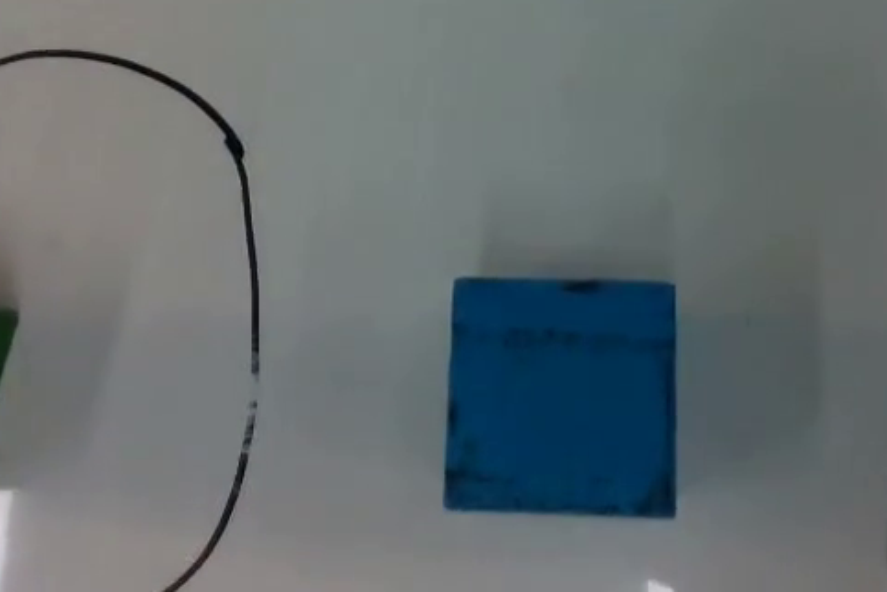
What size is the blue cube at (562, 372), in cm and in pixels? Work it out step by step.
Actual size ≈ 5.1 cm
Edges: (558, 513), (566, 280)
Apparent size = √((566 - 558)² + (513 - 280)²) = 233 px
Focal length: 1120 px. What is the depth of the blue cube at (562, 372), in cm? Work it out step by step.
Distance from the camera = focal length · actual size / apparent size = 1120 · 5.1 / 233 = 24.5 cm
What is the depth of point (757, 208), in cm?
30.6
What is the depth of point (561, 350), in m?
0.249
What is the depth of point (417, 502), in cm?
29.5
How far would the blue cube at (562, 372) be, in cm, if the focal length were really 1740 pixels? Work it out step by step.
Distance from the camera = focal length · actual size / apparent size = 1740 · 5.1 / 233 = 38.1 cm
